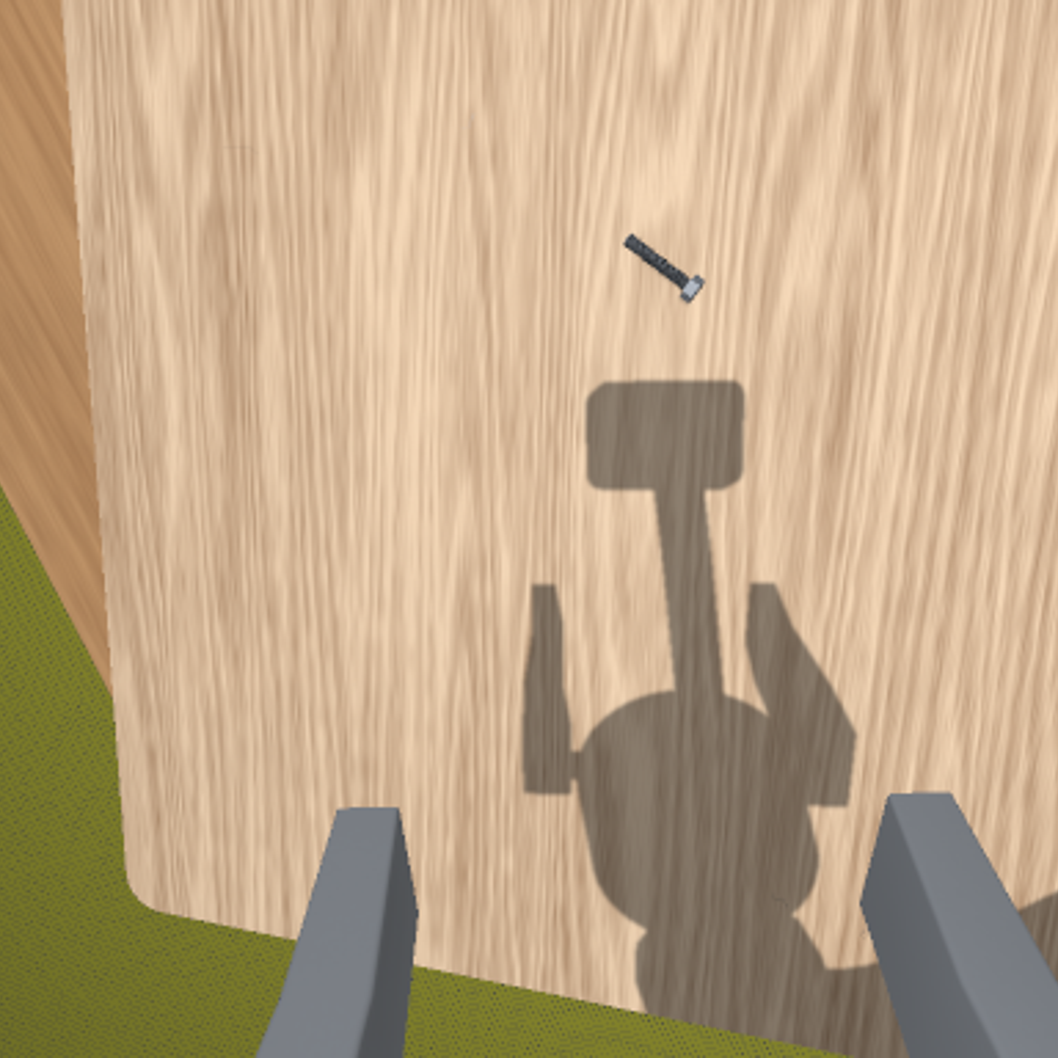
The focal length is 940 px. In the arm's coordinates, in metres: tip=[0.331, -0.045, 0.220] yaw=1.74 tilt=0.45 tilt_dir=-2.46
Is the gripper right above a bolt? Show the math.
Bolt: pixel (665, 268)
Going straight down, the gripper lands at: (723, 516)
Gap right in the image: about -0.019 m
Gap up in the image: about 0.083 m
Image right, in the arm's axes = (cos(yaw), sin(yaw)) = (cos(1.74), sin(1.74)) = (-0.168, 0.986)
Image up, in the arm's axes = (-sin(yaw), cos(yaw)) = (-0.986, -0.168)
Move = gap right * image right + gap up * image up = -0.019 * (-0.168, 0.986) + 0.083 * (-0.986, -0.168) = (-0.079, -0.033) m
Goal = tip + move = (0.331, -0.045) + (-0.079, -0.033) = (0.252, -0.078) m
Length of the move = sqrt((-0.079)^2 + (-0.033)^2) = 0.086 m
Lined up (within 0.02 m)? 0.086 >= 0.02, so no
